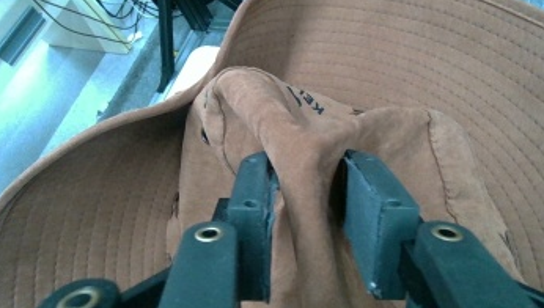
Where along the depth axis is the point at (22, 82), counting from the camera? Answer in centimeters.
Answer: 168.8 cm
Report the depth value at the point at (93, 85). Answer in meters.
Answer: 1.530 m
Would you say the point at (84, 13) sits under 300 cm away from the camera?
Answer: Yes
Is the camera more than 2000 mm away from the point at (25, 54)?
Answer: No
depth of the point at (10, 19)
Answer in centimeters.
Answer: 111.2 cm
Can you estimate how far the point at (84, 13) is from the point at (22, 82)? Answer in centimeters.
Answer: 64.1 cm
